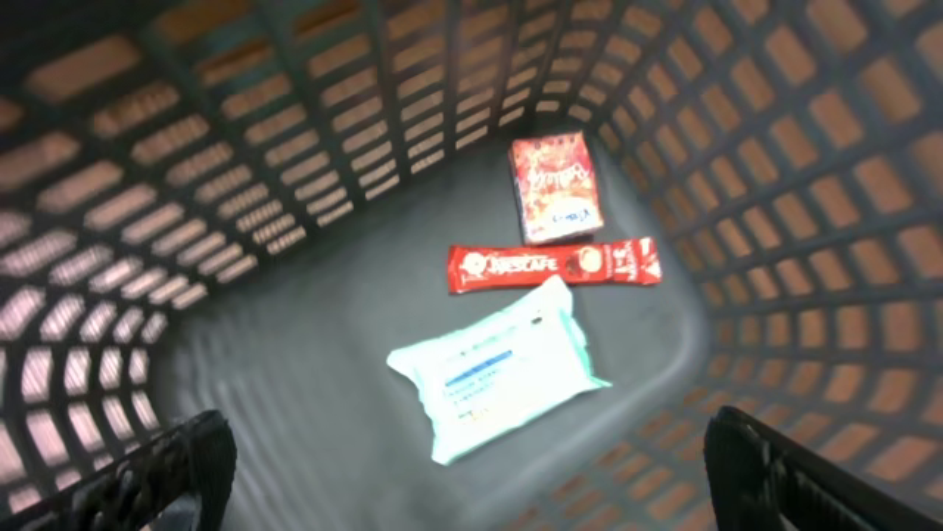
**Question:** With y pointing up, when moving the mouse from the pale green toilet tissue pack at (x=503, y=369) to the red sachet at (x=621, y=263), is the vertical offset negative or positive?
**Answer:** positive

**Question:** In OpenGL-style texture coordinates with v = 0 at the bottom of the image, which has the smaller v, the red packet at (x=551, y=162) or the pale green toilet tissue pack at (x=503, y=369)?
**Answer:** the pale green toilet tissue pack

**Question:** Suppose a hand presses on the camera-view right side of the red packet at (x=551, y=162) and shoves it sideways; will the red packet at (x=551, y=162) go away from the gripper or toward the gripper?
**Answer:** toward the gripper

